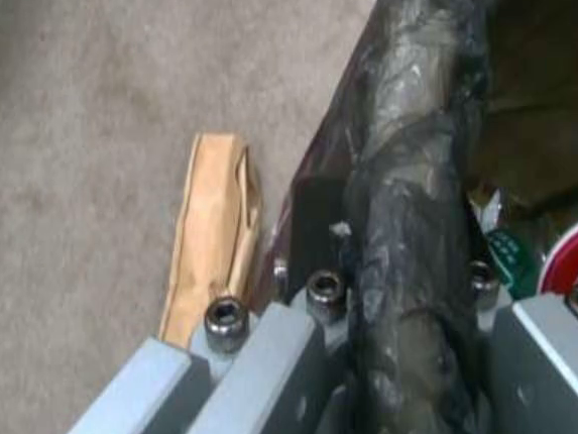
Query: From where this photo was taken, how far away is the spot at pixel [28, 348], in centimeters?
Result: Around 49.1 centimeters
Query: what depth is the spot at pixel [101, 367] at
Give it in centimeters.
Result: Around 47.9 centimeters
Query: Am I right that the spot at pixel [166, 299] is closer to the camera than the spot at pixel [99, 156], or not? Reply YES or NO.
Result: YES
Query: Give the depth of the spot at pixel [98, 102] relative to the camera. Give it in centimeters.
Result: Around 59.2 centimeters
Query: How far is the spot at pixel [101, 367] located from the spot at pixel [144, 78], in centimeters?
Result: Around 26.5 centimeters
